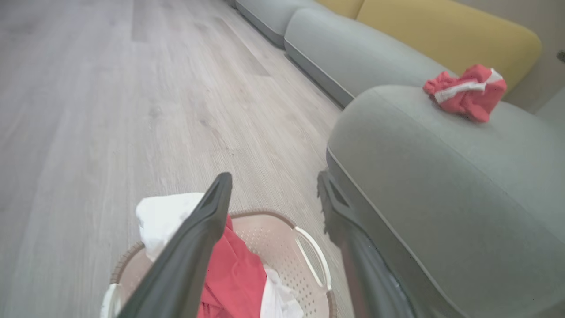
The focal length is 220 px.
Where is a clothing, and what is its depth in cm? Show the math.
Pixel: (468, 95)
Endpoints: (455, 113), (471, 66)
Span in pixels = sqrt((471 - 455)^2 + (113 - 66)^2) = 50 px
Real span: about 10.2 cm
Distance from the camera = focal length * real span / span in pixels = 220 * 10.2 / 50 = 44.9 cm
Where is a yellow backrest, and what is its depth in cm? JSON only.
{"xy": [464, 36], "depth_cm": 116.7}
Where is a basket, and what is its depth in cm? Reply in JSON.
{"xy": [275, 239], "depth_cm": 44.8}
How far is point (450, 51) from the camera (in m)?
1.232
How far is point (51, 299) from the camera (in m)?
0.348
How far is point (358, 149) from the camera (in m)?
0.596
